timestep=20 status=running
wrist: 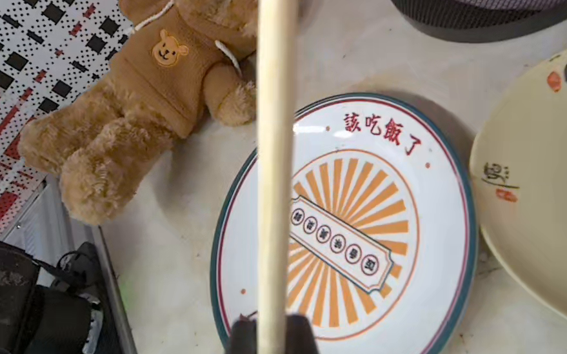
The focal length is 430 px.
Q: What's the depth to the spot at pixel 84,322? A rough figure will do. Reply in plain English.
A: Around 17 inches.
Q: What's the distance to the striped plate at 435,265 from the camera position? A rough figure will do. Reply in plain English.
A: That's 10 inches.
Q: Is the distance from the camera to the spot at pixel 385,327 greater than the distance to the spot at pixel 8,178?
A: no
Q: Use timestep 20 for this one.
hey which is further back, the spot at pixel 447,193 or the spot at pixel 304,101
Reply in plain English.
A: the spot at pixel 304,101
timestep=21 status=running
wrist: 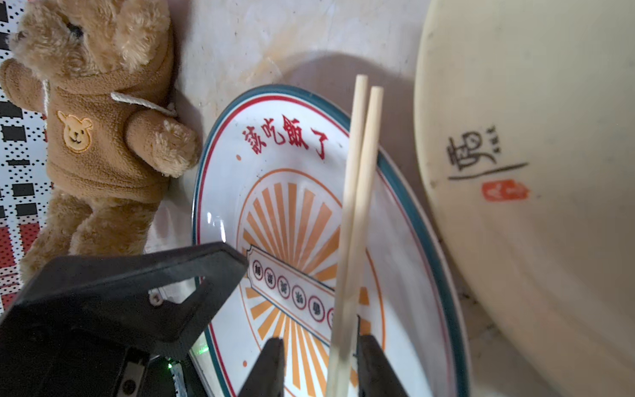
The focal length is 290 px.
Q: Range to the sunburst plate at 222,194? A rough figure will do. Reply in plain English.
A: 8 inches from the camera.
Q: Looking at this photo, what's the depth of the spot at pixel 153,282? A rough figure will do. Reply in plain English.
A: About 5 inches from the camera.
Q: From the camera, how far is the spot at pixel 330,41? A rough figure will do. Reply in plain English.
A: About 5 inches from the camera.
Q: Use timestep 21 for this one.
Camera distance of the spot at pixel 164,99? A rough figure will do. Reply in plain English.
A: Looks like 11 inches.
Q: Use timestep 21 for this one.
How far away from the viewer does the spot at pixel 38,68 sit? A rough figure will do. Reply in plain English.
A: Looks like 9 inches.
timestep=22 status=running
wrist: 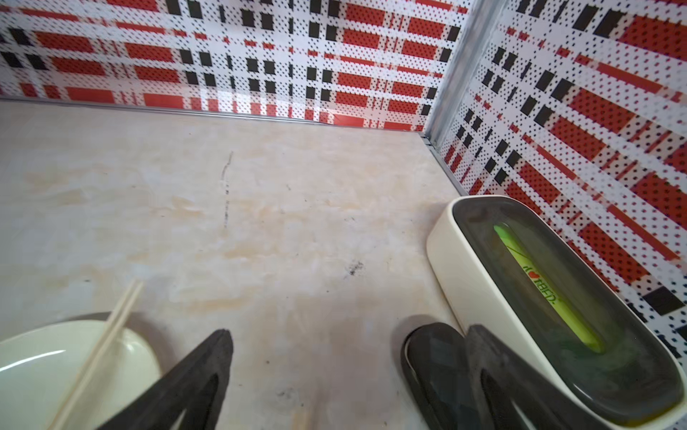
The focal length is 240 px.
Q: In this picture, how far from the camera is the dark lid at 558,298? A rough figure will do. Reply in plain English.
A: Roughly 9 inches.
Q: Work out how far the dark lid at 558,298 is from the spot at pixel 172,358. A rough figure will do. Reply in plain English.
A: Straight line: 13 inches.
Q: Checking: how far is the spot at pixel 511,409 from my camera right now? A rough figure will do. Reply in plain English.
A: It's about 3 inches away.
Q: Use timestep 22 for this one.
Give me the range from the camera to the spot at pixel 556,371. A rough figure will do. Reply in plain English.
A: I'd say 7 inches.
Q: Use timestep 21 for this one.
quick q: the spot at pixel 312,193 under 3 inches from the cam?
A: no
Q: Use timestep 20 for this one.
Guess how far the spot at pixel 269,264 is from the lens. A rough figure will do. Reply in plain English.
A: Around 3 inches.
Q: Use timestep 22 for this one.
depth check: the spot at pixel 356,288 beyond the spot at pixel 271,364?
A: yes
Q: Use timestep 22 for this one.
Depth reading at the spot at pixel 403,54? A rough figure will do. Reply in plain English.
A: Estimated at 18 inches.
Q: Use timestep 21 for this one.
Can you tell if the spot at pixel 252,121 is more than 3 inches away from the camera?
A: yes
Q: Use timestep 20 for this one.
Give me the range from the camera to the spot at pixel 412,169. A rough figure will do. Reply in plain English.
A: The camera is 12 inches from the spot at pixel 412,169.
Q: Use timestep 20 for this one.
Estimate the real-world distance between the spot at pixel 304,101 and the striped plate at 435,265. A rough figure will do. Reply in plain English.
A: ~7 inches
